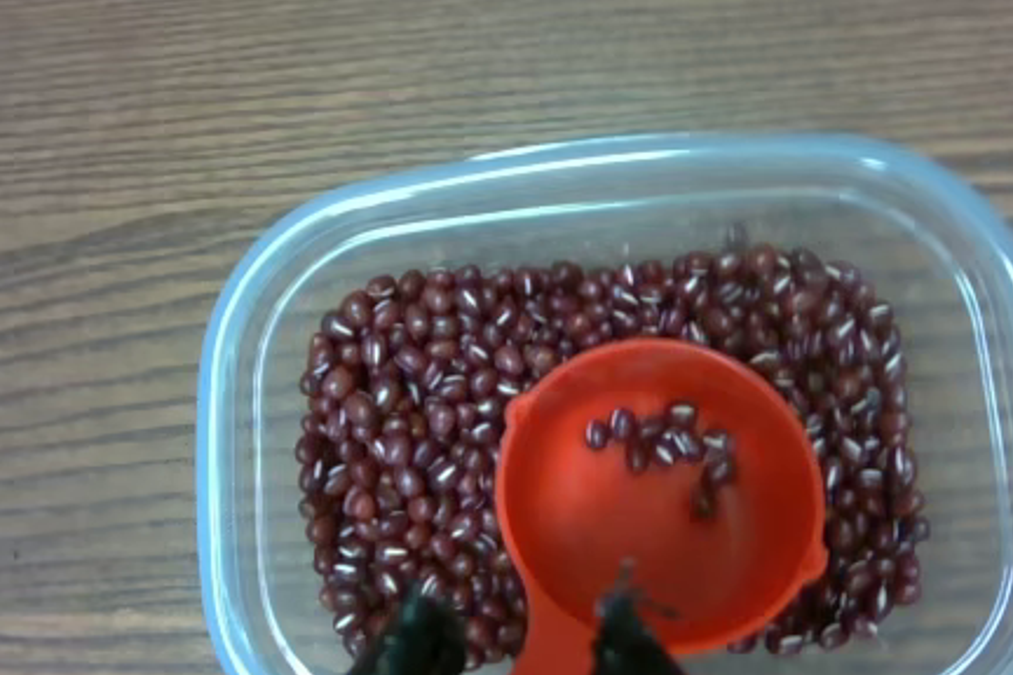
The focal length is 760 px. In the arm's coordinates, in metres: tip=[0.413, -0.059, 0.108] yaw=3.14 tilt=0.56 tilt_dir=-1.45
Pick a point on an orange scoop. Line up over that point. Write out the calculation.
Orange scoop: at (594, 516)
Spot straight below the gripper: (555, 571)
Offset right in the image ≈ 0.008 m
Offset up in the image ≈ 0.010 m
Image right, in the arm's axes = (cos(yaw), sin(yaw)) = (cos(3.14), sin(3.14)) = (-1.000, 0.002)
Image up, in the arm's axes = (-sin(yaw), cos(yaw)) = (-0.002, -1.000)
Move = offset right × image right + offset up × image up = 0.008 × (-1.000, 0.002) + 0.010 × (-0.002, -1.000) = (-0.008, -0.010) m
Target = tip + move = (0.413, -0.059) + (-0.008, -0.010) = (0.405, -0.069) m
Distance to move = √((-0.008)² + (-0.010)²) = 0.013 m
Lined up before the move (within 0.02 m)? 0.013 < 0.02, so yes
